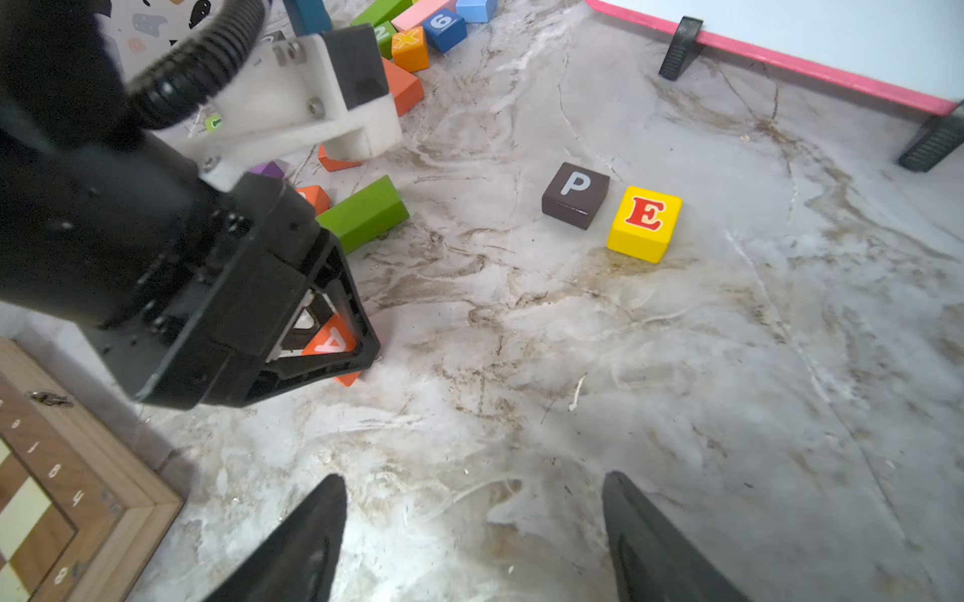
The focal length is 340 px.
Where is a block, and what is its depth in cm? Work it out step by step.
Location: (574, 195)
Opposite edges: (549, 184), (600, 204)
Size in pixels = sqrt((600 - 549)**2 + (204 - 184)**2) = 55 px
Actual size ~ 3.2 cm
Distance from the camera = focal length * actual size / size in pixels = 340 * 3.2 / 55 = 19.8 cm
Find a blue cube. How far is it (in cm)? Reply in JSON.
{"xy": [447, 32], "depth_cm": 29.8}
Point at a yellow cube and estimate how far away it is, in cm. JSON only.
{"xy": [644, 224], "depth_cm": 17.5}
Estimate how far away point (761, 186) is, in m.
0.192
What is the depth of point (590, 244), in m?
0.199
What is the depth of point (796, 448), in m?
0.141
